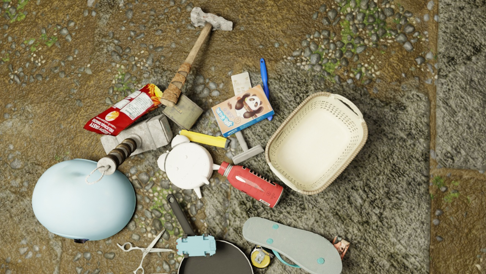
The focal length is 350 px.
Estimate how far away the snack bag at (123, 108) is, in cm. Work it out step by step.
Opposite edges: (91, 131), (159, 88)
True size parallel to the image plane ≈ 21.7 cm
Size in pixels = √((159 - 91)² + (131 - 88)²) = 80 px
Distance from the camera = focal length · true size / size in pixels = 350 · 21.7 / 80 = 94.9 cm
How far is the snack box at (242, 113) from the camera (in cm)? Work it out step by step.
Opposite edges: (217, 123), (268, 99)
True size parallel to the image plane ≈ 15.3 cm
Size in pixels = √((268 - 217)² + (123 - 99)²) = 56 px
Distance from the camera = focal length · true size / size in pixels = 350 · 15.3 / 56 = 95.6 cm
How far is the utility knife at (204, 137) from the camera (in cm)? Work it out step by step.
Opposite edges: (179, 133), (228, 143)
True size parallel to the image plane ≈ 14.3 cm
Size in pixels = √((228 - 179)² + (143 - 133)²) = 50 px
Distance from the camera = focal length · true size / size in pixels = 350 · 14.3 / 50 = 100.1 cm
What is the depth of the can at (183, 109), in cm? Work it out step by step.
Opposite edges: (165, 107), (191, 127)
True size parallel to the image plane ≈ 9.1 cm
Size in pixels = √((191 - 165)² + (127 - 107)²) = 33 px
Distance from the camera = focal length · true size / size in pixels = 350 · 9.1 / 33 = 96.5 cm
